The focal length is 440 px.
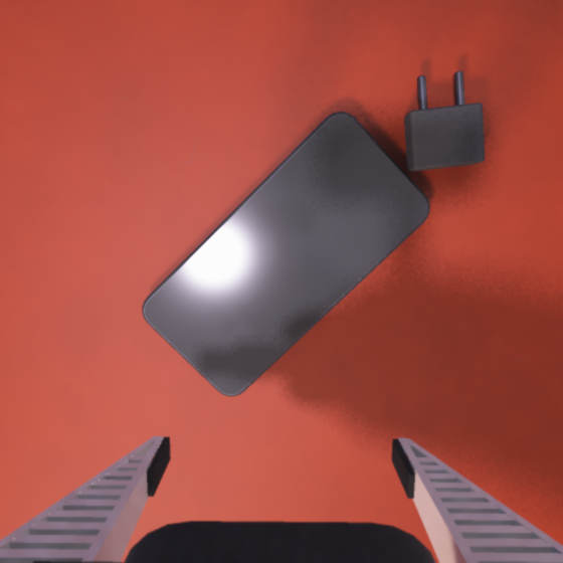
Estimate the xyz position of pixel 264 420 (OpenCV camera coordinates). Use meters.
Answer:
(-0.010, 0.081, 0.256)

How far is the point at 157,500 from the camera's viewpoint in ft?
0.86

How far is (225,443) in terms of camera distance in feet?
0.84

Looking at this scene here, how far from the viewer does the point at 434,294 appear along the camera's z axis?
9.64 inches

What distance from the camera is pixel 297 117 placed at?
9.14 inches

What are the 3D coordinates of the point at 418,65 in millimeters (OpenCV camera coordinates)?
(72, -113, 228)

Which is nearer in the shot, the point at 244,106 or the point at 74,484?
the point at 244,106

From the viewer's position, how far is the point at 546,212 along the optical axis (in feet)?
0.78

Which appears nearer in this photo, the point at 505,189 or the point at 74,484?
the point at 505,189

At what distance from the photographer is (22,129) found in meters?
0.23

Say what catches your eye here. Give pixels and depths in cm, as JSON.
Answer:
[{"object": "plug", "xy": [443, 132], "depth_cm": 21.9}, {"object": "phone", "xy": [287, 254], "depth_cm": 23.4}]

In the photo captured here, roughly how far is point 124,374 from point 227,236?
0.331ft

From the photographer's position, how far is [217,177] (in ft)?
0.78

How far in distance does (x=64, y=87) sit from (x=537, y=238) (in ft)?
0.88

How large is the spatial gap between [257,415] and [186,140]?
0.524ft

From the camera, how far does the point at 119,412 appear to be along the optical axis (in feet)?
0.84

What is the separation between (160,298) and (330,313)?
0.09 metres
